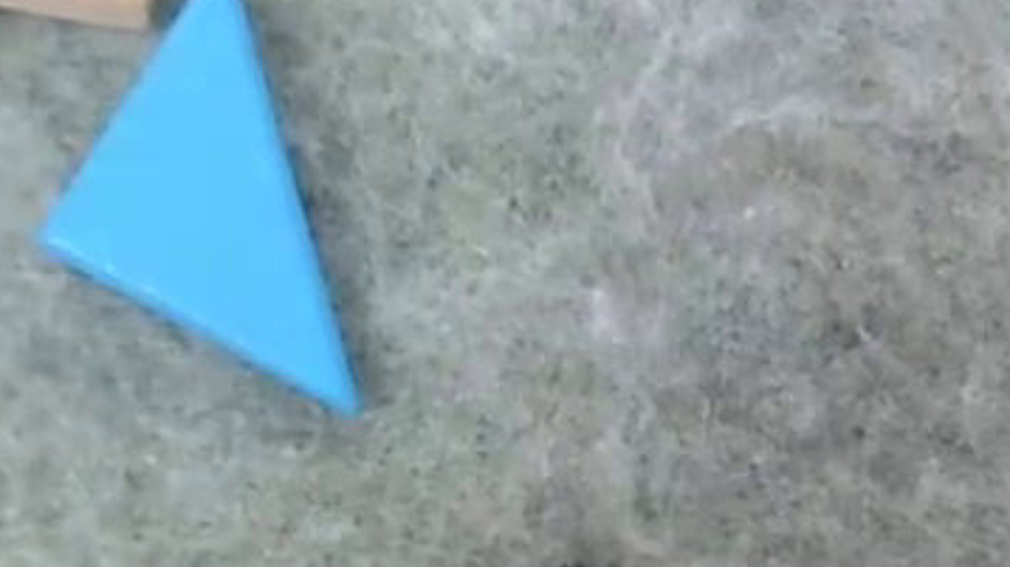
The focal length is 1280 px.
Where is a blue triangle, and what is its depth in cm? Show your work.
Location: (179, 212)
Edges: (58, 253), (293, 184)
Span in the image = sqrt((293 - 58)**2 + (253 - 184)**2) = 245 px
Physical span ~ 2.3 cm
Depth = focal length * physical span / span in the image = 1280 * 2.3 / 245 = 12.0 cm
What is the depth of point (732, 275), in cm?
15.9
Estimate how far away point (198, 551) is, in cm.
13.5
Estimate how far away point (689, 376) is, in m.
0.16
